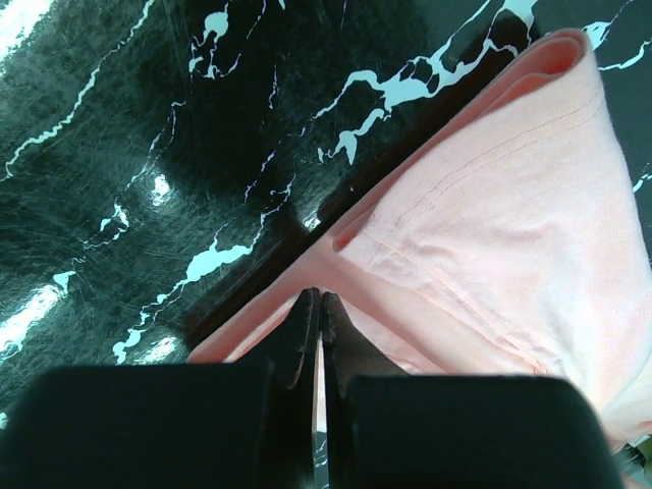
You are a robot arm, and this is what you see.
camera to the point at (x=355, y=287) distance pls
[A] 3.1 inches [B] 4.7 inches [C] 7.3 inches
C
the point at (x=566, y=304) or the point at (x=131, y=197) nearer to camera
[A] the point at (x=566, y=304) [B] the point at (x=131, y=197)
B
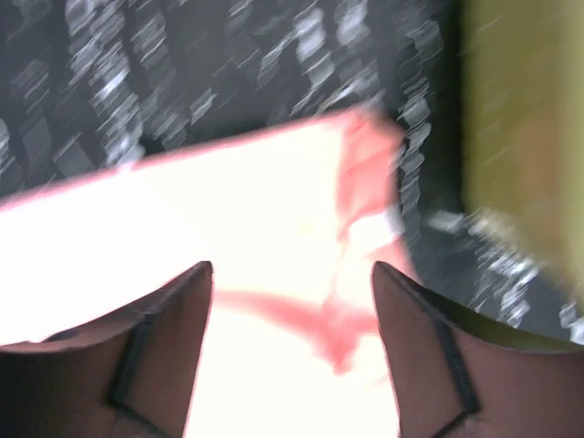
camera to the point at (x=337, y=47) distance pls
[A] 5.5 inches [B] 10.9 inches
B
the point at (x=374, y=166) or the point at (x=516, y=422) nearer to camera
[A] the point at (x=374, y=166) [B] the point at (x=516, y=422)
B
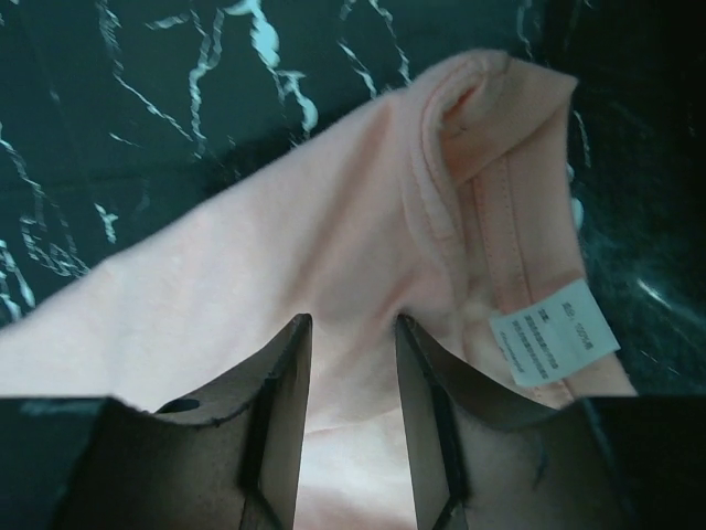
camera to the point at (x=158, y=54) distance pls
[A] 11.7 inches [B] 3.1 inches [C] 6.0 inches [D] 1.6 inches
C
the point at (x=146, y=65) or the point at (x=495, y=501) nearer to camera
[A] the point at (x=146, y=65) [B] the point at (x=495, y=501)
B
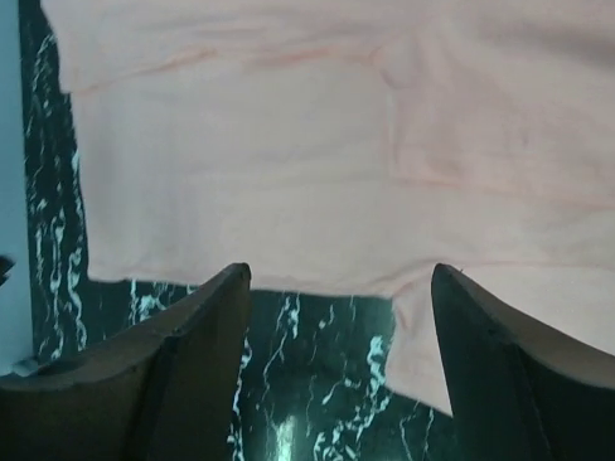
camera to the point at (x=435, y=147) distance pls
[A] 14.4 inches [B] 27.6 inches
A
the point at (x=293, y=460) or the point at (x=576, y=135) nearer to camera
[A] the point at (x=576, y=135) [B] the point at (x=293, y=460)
A
